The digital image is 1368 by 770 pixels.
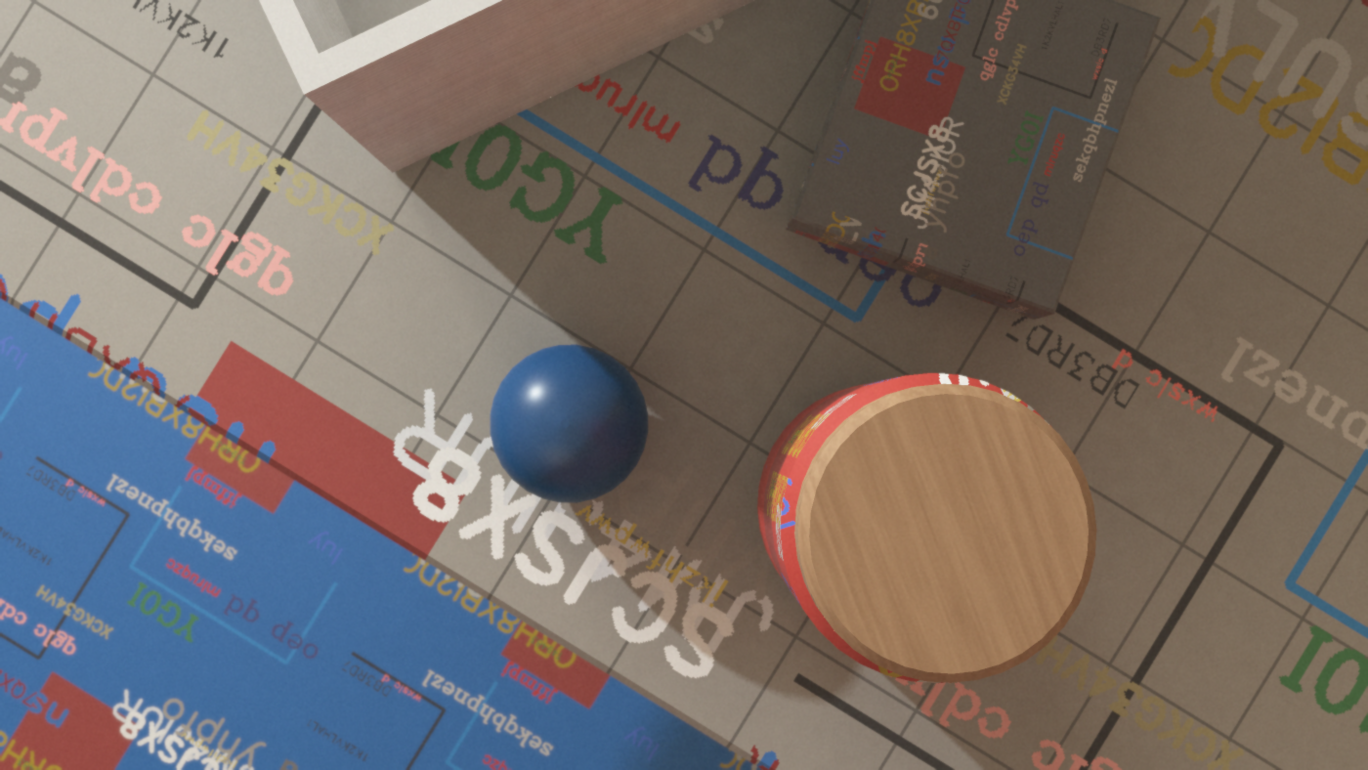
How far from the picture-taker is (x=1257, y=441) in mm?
504

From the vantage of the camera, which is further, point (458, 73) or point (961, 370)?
point (961, 370)

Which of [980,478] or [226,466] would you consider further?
[226,466]

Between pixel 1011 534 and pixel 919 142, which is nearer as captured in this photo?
pixel 1011 534

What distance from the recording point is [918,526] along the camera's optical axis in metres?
0.37

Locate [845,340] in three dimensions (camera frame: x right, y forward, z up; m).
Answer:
(0.042, 0.504, 0.012)

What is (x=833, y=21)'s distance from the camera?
19.91 inches

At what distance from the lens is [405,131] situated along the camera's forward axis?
461 millimetres

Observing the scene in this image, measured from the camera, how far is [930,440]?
36.9cm

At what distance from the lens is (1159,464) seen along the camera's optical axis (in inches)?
19.84

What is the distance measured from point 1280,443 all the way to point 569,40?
0.21 m

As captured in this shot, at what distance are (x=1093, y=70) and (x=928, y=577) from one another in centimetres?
16.7

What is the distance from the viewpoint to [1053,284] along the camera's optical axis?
0.48m

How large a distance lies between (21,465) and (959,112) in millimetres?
805

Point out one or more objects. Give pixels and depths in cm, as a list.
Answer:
- ball (569, 423): 46.3 cm

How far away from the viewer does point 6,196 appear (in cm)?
50.4

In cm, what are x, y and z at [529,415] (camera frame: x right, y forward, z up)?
(-3.7, 46.6, -0.7)

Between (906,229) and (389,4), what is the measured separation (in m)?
0.15
